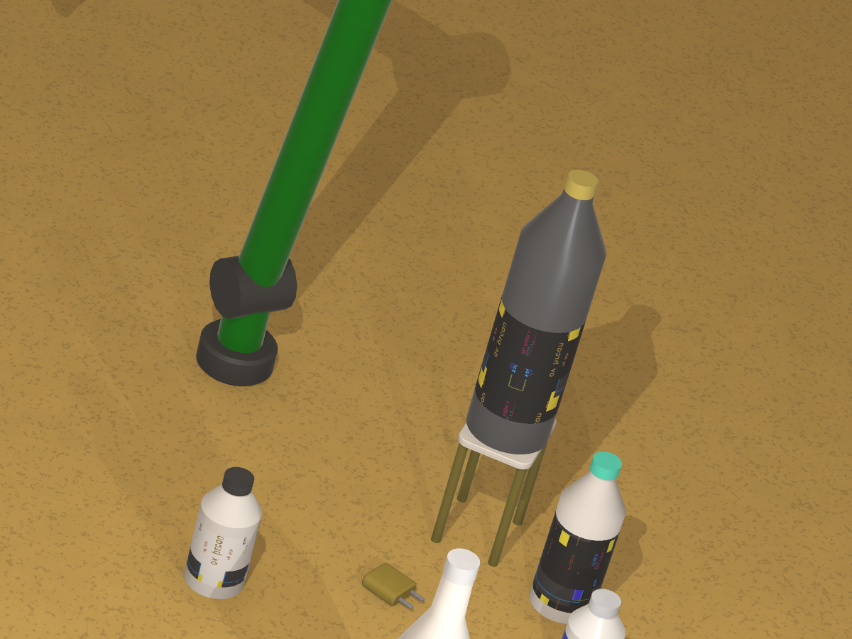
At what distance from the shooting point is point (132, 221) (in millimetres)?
3730

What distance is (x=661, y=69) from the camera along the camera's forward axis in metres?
4.318

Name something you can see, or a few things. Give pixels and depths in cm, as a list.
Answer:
- bottle [224, 537]: 316.6 cm

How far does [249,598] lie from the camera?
3.223 m

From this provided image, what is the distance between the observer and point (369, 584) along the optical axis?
10.719 ft

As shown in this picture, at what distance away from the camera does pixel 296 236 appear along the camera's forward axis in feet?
11.227

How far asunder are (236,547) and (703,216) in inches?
42.10

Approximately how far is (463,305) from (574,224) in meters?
0.606

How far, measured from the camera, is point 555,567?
3.274m

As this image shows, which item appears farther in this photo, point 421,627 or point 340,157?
point 340,157

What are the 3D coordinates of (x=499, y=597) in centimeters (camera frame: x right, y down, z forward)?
(7.6, 28.6, 331.5)

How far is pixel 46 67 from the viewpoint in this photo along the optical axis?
13.008ft

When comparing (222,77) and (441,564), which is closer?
(441,564)

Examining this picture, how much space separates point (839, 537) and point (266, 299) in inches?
26.88

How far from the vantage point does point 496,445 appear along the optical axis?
328.0cm

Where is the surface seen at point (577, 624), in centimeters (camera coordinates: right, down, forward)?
(14.9, 30.0, 316.3)

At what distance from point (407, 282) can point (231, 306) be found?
35.4 centimetres

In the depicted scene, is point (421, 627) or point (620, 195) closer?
point (421, 627)
